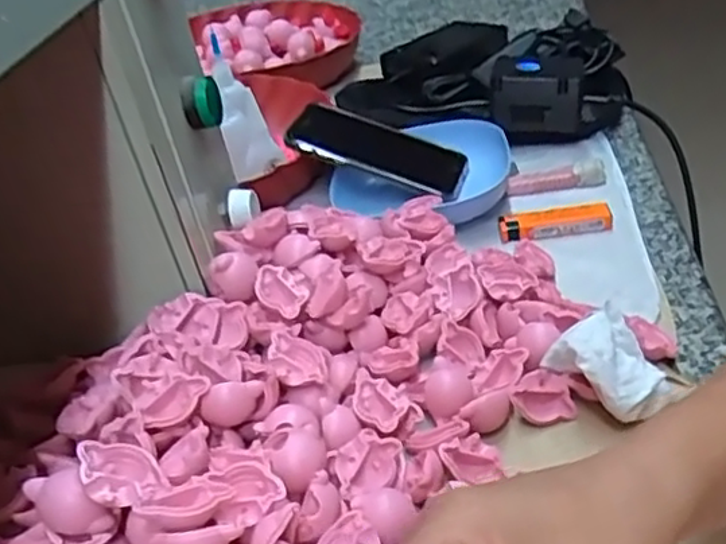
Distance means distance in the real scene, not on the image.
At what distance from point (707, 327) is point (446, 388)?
167mm

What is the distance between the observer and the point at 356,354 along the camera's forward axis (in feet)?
1.47

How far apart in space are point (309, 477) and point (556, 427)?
13.6cm

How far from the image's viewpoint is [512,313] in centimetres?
45.0

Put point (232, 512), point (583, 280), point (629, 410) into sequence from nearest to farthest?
1. point (232, 512)
2. point (629, 410)
3. point (583, 280)

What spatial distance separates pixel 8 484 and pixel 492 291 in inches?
10.62

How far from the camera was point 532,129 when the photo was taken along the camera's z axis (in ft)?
2.15

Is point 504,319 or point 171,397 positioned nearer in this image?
point 171,397

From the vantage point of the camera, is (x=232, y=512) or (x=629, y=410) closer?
(x=232, y=512)

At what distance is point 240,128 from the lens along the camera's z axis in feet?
2.13

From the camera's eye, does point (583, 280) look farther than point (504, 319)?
Yes

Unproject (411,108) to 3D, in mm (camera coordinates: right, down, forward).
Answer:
(48, -146, 718)

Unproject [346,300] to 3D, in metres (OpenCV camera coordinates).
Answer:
(-0.007, 0.017, 0.445)

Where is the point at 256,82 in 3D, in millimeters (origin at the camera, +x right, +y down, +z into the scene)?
(-94, -175, 769)

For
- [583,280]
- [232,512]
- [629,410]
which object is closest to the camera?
[232,512]

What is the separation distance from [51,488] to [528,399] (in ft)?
0.75

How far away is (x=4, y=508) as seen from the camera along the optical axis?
368mm

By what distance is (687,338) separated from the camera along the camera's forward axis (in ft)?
1.44

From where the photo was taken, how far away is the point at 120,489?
0.33m

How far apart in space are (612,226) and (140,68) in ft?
1.05

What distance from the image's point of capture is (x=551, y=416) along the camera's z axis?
40.2 cm

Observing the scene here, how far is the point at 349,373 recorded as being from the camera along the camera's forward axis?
43.4cm

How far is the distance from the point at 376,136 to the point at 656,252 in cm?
24.5
